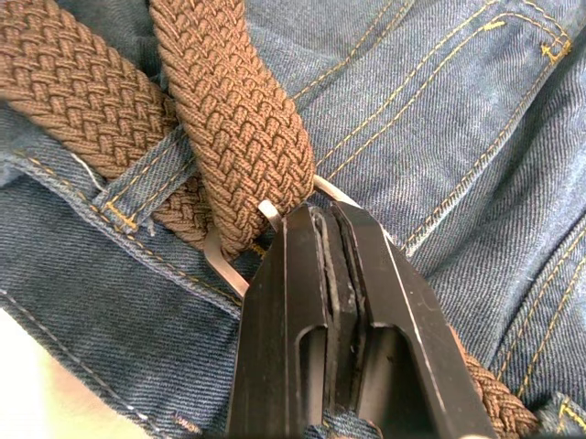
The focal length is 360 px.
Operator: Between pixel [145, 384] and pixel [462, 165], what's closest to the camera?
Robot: Pixel [145, 384].
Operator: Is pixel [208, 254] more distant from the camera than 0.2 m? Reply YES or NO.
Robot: NO.
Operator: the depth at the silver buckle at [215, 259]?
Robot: Approximately 0.095 m.
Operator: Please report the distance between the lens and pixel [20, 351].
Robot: Approximately 0.091 m.
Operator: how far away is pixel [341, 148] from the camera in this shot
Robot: Approximately 0.112 m.
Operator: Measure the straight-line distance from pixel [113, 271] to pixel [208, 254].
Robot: Approximately 0.027 m.
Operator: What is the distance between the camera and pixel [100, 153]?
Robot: Approximately 0.092 m.
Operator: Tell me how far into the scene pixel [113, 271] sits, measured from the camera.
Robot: Approximately 0.097 m.
